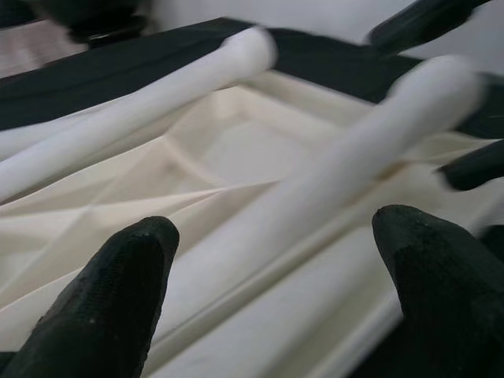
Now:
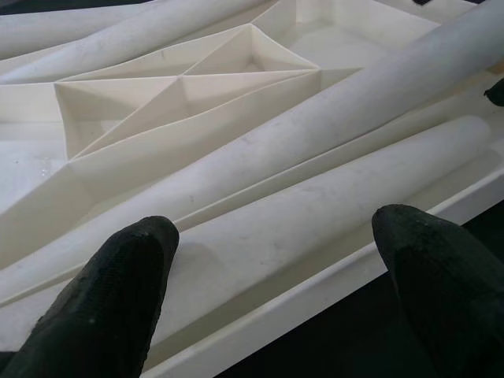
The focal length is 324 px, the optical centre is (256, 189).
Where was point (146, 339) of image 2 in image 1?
on the gripper
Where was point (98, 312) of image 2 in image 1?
on the gripper
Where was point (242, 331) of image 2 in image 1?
out of view
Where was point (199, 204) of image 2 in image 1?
hidden
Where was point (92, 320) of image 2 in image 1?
on the gripper
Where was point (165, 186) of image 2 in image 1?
hidden
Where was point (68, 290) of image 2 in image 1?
on the gripper
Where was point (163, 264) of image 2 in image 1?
on the gripper
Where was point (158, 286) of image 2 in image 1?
on the gripper
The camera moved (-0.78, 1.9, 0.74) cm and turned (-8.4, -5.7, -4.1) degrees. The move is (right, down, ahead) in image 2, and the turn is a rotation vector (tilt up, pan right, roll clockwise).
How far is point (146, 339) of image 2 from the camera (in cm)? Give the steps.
Match in image 1: it moves with the camera, so can't triangulate
Estimated depth ~ 7.2 cm
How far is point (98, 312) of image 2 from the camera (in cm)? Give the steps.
Match in image 1: it moves with the camera, so can't triangulate
Estimated depth ~ 6.0 cm
